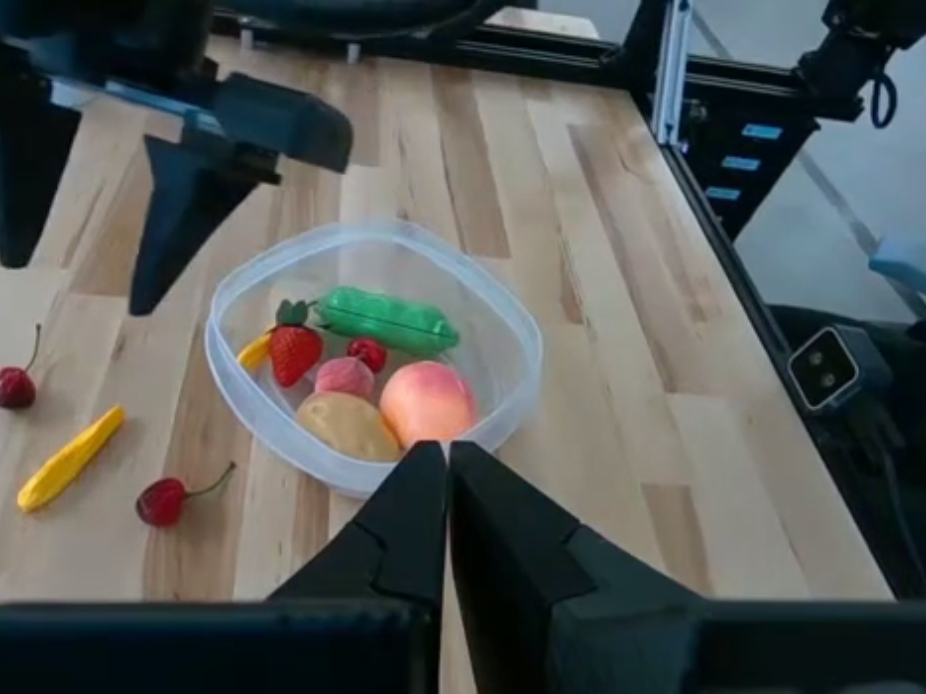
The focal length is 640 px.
Query: In the direction the gripper is pointing, how far off is the tan potato (cm)? Roughly is fine.
Result: The fingertips would draw level with the tan potato after a forward move of 20 centimeters.
Query: lateral offset of the red strawberry at (x=367, y=349) from the end effector's fingertips. Answer in cm. Roughly is fine.
Result: With respect to the gripper tips, the lateral displacement of the red strawberry at (x=367, y=349) is 3 centimeters left.
Query: How far the fingers are from the peach at (x=425, y=399) (cm)? Roughly is fine.
Result: The distance from the fingertips to the peach at (x=425, y=399) is 23 centimeters.
Query: Please estimate how far the green pepper lies ahead of the gripper tips along its pointing axis. Answer in cm. Roughly is fine.
Result: The axial distance from the jaws to the green pepper is 28 centimeters.
Query: Tool tip moves 20 centimeters along its heading. Still short of the red strawberry at (x=367, y=349) afterwards?
Result: Yes.
Query: What lateral offset do the fingertips have to make up to be aligned with the tan potato (cm)? Roughly is fine.
Result: The TCP must translate sideways to align with the tan potato, by 4 centimeters left.
